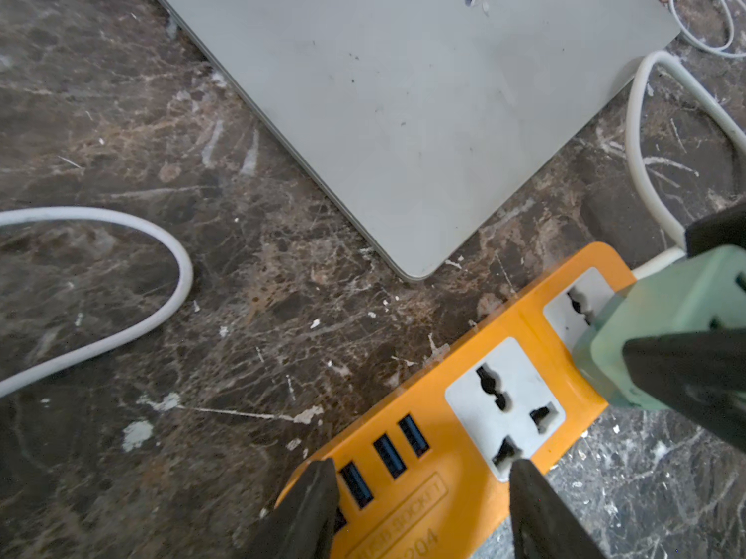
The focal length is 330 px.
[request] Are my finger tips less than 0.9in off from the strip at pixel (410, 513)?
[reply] yes
